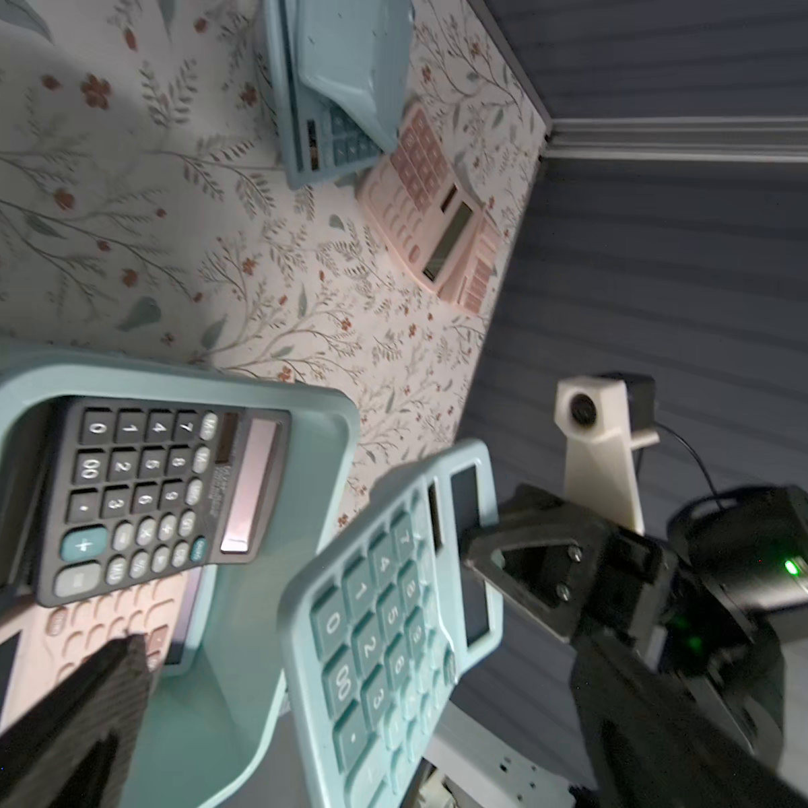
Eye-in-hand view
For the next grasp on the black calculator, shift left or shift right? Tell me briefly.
Left, I think.
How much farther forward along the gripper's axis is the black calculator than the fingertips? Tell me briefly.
16.2 cm or so.
